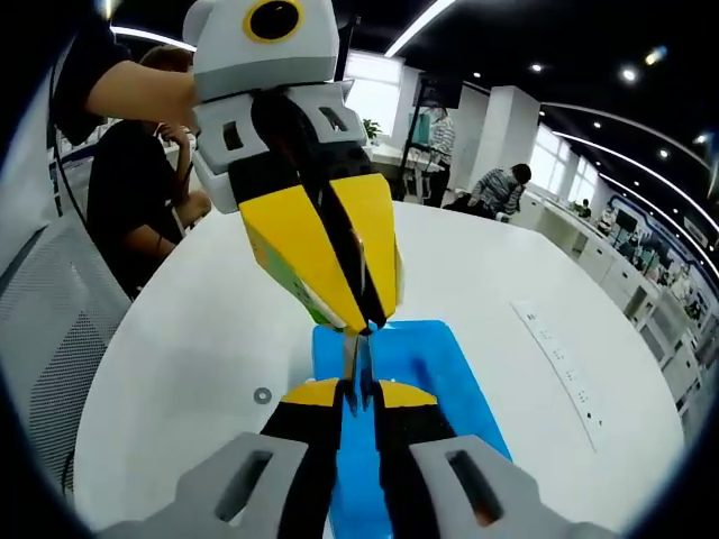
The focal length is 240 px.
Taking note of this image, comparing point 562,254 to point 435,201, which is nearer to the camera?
point 562,254

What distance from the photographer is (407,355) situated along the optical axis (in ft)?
0.735

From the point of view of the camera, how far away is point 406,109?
11.471ft

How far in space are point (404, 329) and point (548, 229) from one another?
10.572ft

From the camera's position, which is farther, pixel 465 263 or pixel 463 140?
pixel 463 140

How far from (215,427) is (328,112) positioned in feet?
0.759

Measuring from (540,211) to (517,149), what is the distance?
170.6 cm

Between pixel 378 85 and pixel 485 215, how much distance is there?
323.0 centimetres

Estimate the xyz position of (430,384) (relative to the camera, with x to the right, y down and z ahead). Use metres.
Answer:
(0.067, 0.107, 0.204)

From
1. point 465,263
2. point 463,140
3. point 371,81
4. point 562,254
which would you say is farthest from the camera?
point 463,140

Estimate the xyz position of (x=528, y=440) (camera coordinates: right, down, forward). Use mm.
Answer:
(172, 172, 151)

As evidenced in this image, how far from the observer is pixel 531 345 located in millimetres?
270

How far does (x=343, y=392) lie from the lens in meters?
0.096

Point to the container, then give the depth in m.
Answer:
[433, 372], 0.208 m

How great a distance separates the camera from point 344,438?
154 mm

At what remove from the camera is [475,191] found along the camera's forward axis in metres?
1.971

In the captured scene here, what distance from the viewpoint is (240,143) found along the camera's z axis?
0.241 ft

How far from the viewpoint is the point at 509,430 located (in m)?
0.164
